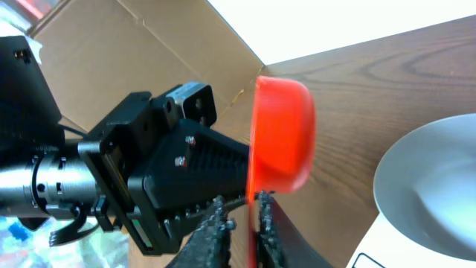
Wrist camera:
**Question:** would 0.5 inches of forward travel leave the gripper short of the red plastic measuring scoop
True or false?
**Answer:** True

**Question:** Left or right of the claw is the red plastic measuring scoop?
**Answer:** Right

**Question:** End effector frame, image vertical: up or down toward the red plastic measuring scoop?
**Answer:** Up

